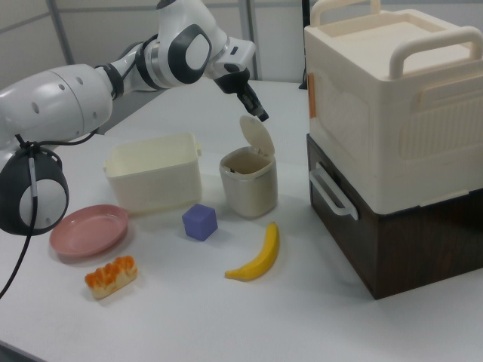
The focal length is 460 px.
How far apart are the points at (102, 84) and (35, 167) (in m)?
0.177
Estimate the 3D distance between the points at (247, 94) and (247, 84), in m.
0.049
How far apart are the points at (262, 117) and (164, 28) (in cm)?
32.9
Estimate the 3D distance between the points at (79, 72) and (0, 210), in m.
0.237
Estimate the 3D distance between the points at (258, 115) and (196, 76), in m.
0.245
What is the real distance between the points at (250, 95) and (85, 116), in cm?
41.9
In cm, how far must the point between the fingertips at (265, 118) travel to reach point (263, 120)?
1.5
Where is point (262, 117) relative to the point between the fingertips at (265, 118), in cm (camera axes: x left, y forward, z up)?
0.8, -2.1, -0.1
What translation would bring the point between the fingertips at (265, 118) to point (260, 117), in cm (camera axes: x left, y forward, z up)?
1.2, -2.2, -0.1
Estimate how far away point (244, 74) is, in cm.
98.1
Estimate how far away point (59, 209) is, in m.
0.621
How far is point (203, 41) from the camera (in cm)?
86.2
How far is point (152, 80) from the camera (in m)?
0.881
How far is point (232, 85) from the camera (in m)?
0.981
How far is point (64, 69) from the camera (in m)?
0.682
